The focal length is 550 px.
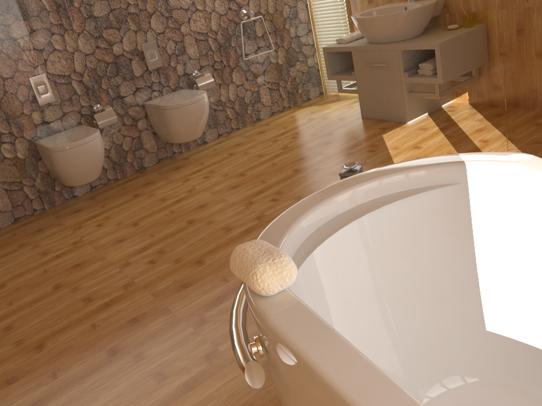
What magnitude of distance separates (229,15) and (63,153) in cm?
192

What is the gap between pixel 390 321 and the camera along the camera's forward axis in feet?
5.14

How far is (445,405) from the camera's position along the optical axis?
155 cm

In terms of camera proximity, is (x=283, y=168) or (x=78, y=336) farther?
(x=283, y=168)

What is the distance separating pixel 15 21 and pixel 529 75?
3227mm

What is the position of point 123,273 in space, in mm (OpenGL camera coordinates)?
(-770, -371, -2857)

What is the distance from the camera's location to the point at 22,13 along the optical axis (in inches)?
146

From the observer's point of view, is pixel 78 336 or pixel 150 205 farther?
pixel 150 205

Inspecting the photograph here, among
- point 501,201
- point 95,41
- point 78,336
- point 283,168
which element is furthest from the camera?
point 95,41

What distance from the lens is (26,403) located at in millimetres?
2046

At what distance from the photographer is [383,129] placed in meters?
4.07

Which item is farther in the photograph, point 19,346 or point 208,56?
point 208,56

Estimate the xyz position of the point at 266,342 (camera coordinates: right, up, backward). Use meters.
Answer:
(-0.01, -0.28, -1.09)

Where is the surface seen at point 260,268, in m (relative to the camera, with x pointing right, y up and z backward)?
(-0.02, -0.13, -1.05)

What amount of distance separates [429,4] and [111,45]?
2291 mm

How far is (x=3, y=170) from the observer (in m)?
3.84

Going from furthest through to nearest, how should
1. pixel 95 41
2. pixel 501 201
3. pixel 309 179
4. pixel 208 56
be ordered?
pixel 208 56 > pixel 95 41 > pixel 309 179 > pixel 501 201

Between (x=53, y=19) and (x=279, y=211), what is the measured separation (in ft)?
7.11

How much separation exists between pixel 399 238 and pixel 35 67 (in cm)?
321

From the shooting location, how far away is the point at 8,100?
377cm

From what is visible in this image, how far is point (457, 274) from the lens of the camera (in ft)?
5.16

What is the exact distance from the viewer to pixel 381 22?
388cm

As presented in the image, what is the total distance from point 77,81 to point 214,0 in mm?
1330
